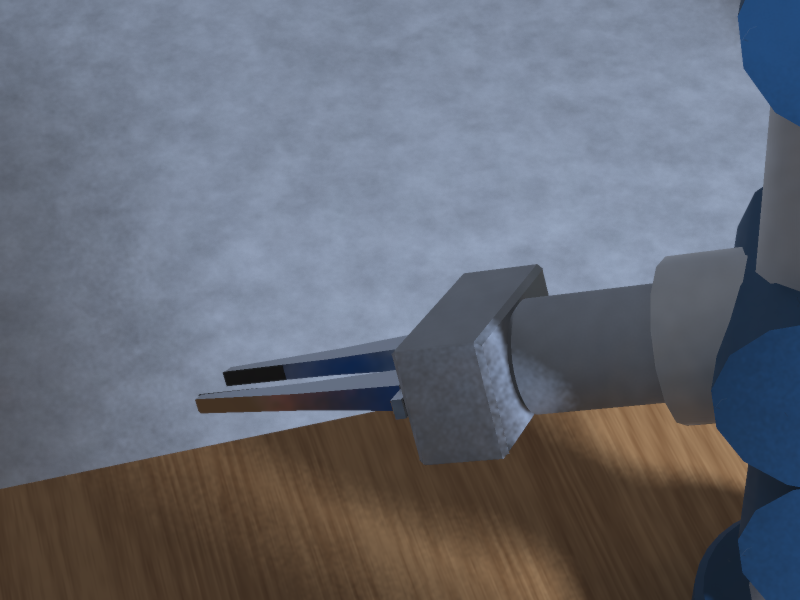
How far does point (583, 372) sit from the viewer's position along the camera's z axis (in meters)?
0.801

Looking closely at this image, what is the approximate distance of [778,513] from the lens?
0.794 m

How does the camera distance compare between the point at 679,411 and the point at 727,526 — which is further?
the point at 727,526

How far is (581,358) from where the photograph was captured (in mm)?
800

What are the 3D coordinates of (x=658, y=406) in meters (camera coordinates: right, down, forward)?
(0.142, 0.059, 1.041)

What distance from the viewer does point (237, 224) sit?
2.522 m

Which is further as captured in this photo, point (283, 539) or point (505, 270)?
point (283, 539)

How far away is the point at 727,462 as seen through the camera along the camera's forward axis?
101.1 centimetres

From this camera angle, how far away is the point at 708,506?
0.988 m

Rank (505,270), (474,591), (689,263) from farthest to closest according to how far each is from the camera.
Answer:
(474,591) > (505,270) > (689,263)

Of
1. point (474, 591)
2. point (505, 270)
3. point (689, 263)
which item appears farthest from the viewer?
point (474, 591)

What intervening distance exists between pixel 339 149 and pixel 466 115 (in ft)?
0.641

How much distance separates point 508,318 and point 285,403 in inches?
4.44

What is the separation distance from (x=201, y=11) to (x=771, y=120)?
2254 mm

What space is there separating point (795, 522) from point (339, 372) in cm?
22.5

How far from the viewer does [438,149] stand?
2.640 m

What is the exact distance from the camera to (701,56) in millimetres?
2803

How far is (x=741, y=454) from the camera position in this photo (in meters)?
0.772

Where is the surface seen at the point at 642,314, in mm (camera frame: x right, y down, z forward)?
(101, 6, 792)

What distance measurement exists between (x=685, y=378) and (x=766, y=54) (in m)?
0.174

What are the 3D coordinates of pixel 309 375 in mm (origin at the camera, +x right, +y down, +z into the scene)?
(-43, 36, 897)

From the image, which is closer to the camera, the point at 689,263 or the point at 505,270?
the point at 689,263

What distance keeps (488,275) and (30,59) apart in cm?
204.2
